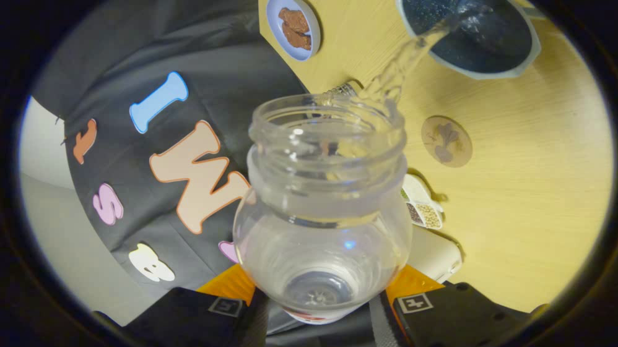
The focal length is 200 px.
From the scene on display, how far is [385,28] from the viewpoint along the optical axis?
17.1 centimetres

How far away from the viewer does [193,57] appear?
1.887 ft

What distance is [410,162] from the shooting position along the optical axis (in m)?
0.326

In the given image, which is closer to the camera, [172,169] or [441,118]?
[441,118]

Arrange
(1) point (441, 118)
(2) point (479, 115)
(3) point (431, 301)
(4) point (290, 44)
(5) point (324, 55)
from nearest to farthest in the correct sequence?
1. (3) point (431, 301)
2. (2) point (479, 115)
3. (1) point (441, 118)
4. (5) point (324, 55)
5. (4) point (290, 44)

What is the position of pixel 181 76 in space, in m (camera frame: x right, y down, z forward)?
(-0.510, -0.430, 0.589)

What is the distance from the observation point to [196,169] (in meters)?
0.637

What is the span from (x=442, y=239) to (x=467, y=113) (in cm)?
30.1

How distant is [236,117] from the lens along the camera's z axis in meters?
0.637

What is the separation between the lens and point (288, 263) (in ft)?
0.256

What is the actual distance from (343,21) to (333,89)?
13.6 centimetres

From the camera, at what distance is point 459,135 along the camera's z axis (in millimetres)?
190

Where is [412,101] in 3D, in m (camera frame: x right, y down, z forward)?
(0.137, -0.111, 0.231)

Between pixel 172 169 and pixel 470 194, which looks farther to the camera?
pixel 172 169

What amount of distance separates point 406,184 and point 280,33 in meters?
0.475

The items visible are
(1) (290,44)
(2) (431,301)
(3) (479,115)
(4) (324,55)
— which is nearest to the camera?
(2) (431,301)

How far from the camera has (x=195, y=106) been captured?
0.618 metres

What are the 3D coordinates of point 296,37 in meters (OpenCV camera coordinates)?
(-0.032, -0.321, 0.328)

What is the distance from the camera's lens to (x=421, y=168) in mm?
307

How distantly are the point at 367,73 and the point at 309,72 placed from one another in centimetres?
21.5

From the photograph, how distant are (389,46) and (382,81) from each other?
6.2cm

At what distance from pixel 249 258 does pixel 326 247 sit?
0.039m
